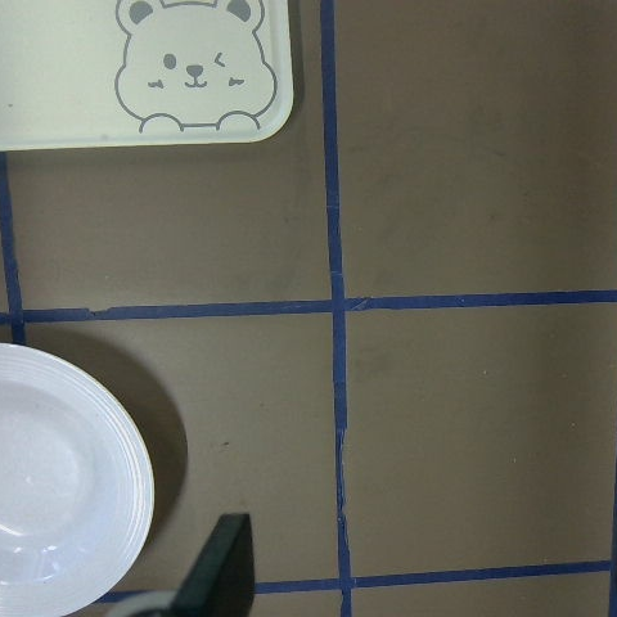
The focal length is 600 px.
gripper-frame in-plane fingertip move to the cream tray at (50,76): Left by 25.5 cm, up by 19.4 cm.
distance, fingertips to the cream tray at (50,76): 43.4 cm.
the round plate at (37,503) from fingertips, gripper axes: Left by 29.2 cm, down by 13.3 cm, forward by 30.3 cm.
